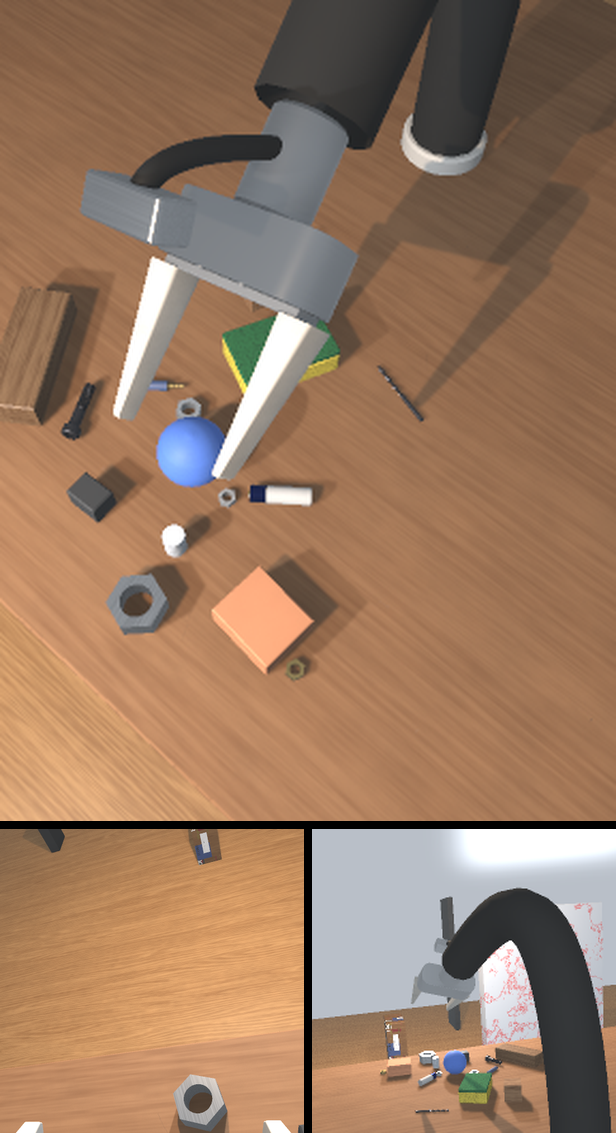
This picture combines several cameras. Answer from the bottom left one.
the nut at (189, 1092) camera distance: 0.29 m
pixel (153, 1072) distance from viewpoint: 0.33 m
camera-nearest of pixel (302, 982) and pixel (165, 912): pixel (302, 982)
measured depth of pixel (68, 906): 2.03 m
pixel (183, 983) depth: 1.39 m
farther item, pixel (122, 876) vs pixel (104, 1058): pixel (122, 876)
